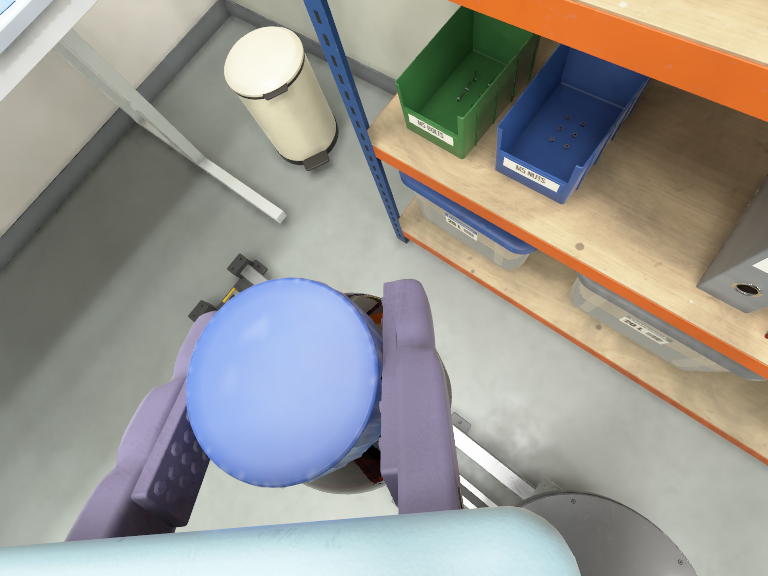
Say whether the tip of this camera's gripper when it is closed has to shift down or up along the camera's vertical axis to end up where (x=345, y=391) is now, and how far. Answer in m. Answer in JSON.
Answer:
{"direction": "down", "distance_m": 0.018}

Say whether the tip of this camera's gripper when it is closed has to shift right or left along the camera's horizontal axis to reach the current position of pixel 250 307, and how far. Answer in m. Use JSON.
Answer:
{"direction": "left", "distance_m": 0.033}

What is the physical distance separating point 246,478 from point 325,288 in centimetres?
4.5

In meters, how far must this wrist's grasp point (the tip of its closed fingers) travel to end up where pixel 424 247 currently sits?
1.12

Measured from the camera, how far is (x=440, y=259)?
1.29 meters

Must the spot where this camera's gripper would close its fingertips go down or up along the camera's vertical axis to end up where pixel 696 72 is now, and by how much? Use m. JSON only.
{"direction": "up", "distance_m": 0.172}

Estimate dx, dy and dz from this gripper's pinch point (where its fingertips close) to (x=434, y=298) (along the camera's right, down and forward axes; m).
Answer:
(0.157, 0.028, 1.135)

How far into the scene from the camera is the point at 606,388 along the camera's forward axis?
3.583 ft

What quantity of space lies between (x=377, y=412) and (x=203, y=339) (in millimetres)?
46

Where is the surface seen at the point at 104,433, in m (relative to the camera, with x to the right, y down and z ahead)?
(-0.929, 0.484, 1.336)

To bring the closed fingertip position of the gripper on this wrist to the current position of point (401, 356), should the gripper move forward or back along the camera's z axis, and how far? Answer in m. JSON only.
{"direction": "back", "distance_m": 0.028}

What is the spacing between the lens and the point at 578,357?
1127mm

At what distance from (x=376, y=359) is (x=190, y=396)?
4.5 cm

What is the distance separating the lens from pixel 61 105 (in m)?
1.49

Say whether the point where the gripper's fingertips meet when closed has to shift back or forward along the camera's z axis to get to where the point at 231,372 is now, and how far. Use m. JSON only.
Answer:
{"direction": "back", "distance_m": 0.025}

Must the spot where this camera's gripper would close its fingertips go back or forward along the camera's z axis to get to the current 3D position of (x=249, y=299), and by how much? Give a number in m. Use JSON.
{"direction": "back", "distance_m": 0.021}

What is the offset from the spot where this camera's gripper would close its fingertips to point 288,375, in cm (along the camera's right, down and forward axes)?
(-2.2, 1.5, -2.8)

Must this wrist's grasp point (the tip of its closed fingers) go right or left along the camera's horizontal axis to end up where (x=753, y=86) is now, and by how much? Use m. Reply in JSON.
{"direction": "right", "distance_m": 0.271}

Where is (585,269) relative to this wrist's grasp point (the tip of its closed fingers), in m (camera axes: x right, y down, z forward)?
(0.348, -0.036, 0.577)

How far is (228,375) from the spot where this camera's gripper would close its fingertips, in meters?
0.05
